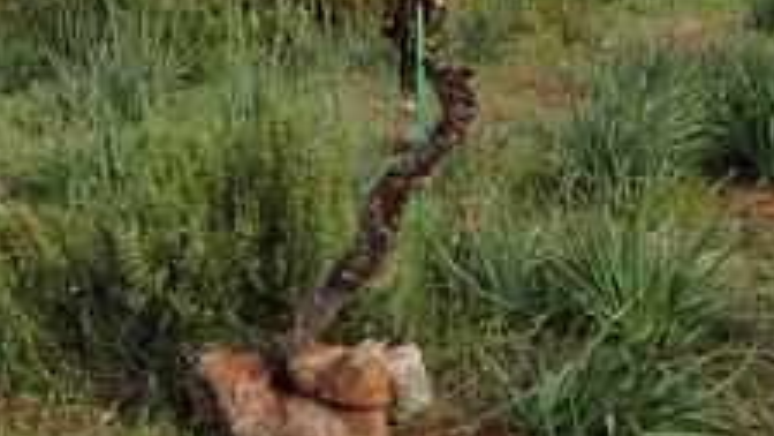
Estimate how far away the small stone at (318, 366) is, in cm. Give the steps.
Edges: (337, 344), (305, 396)
Actual size ≈ 14.0 cm
Apparent size = √((337 - 305)² + (396 - 344)²) = 61 px
Focal length ≈ 1450 px
Depth = focal length × actual size / apparent size = 1450 × 14.0 / 61 = 332.8 cm
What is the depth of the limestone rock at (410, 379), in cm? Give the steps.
Edges: (403, 343), (415, 415)
Actual size ≈ 17.7 cm
Apparent size = √((415 - 403)² + (415 - 343)²) = 73 px
Depth = focal length × actual size / apparent size = 1450 × 17.7 / 73 = 351.6 cm
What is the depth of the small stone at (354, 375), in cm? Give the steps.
Edges: (319, 391), (390, 391)
Actual size ≈ 16.2 cm
Apparent size = 390 - 319 = 71 px
Depth = focal length × actual size / apparent size = 1450 × 16.2 / 71 = 330.8 cm
